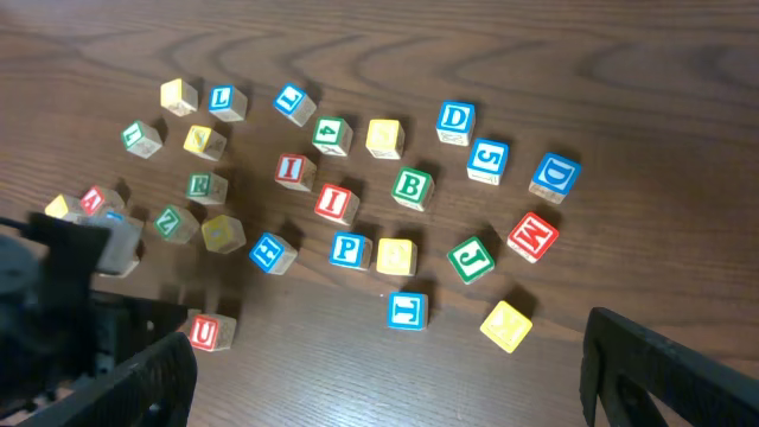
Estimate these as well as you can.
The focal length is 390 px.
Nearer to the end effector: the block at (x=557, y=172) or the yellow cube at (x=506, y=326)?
yellow cube

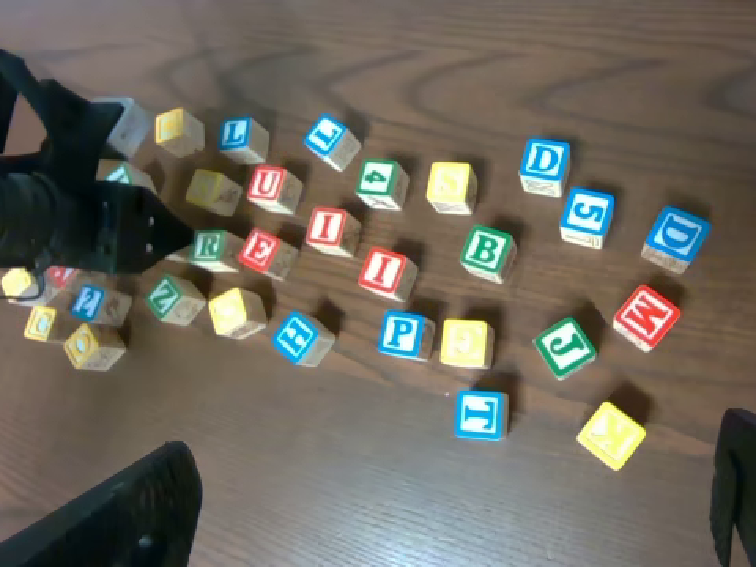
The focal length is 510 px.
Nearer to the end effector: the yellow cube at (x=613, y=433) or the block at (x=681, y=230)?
yellow cube

